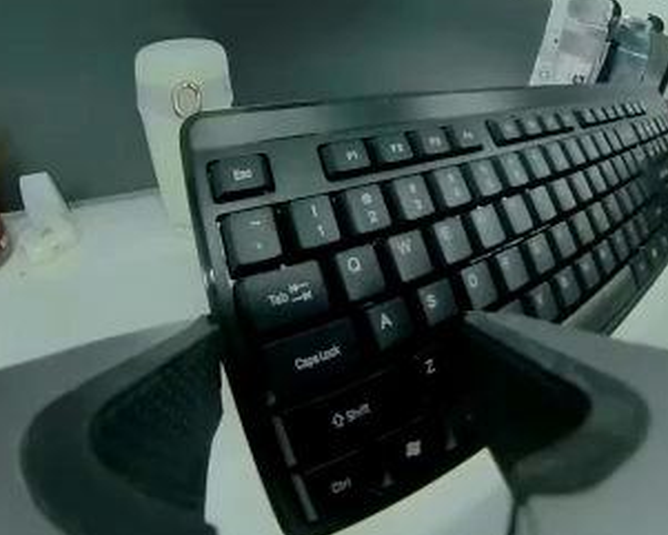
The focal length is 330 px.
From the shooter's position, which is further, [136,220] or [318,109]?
[136,220]

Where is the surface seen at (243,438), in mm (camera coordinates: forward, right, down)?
(215, -56, 112)

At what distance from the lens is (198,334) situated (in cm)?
10.2

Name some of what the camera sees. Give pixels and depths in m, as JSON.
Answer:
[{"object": "keyboard", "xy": [440, 223], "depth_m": 0.114}]

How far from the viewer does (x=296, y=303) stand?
0.11 meters

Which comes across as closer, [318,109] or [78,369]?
[78,369]

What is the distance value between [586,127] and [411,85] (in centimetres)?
27.2

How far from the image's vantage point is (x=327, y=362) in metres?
0.11

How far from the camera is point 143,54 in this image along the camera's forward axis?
0.602 ft

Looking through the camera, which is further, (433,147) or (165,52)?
(165,52)

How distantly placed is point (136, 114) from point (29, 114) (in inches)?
3.94

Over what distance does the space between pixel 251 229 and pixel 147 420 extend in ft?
0.20

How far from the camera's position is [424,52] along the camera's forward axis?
33.1cm

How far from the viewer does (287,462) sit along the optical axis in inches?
4.08

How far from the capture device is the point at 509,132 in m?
0.12

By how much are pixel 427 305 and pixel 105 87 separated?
0.998ft

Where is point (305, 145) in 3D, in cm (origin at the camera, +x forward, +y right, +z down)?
(10.5, -1.0, -4.0)

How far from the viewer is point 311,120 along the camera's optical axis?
106mm
